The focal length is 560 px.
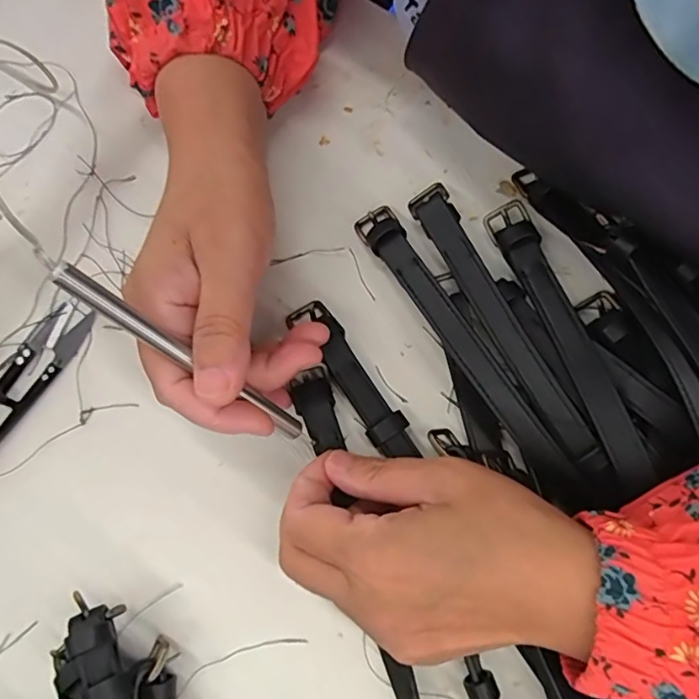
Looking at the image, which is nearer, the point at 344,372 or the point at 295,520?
the point at 295,520

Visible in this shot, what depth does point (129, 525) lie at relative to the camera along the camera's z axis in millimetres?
280

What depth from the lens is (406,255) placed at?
11.29 inches

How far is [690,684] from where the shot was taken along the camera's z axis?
0.189 m

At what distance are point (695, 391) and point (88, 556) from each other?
29.8 centimetres

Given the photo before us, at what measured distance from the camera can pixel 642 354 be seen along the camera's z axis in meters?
0.267

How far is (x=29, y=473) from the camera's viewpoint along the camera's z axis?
284 mm

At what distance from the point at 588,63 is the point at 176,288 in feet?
0.577

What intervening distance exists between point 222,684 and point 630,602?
190mm

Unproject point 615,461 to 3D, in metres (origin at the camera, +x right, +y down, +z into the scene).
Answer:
(0.122, 0.051, 0.253)

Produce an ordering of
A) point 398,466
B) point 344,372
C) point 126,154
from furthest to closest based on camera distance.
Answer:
point 126,154 > point 344,372 > point 398,466

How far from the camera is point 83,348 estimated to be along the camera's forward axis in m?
0.297

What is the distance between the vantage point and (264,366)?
250 mm

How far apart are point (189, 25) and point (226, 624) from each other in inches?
10.97

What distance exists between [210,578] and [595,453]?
0.195m

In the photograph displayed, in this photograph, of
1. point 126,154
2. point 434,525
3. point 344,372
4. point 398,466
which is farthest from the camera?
point 126,154

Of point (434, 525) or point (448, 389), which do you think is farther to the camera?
point (448, 389)

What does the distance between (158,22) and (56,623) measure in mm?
290

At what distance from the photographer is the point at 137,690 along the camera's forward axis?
0.799ft

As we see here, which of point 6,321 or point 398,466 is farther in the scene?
point 6,321

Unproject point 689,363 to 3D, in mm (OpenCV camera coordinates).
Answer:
(151, 6, 247)

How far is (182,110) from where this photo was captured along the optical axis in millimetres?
250

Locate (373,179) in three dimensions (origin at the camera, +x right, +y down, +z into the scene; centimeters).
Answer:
(1.3, -9.4, 31.4)
